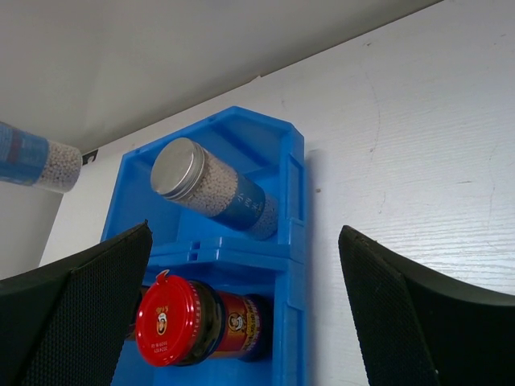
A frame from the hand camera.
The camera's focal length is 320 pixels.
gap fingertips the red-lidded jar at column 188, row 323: 113 millimeters
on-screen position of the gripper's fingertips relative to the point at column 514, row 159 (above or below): below
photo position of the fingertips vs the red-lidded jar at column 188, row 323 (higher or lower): higher
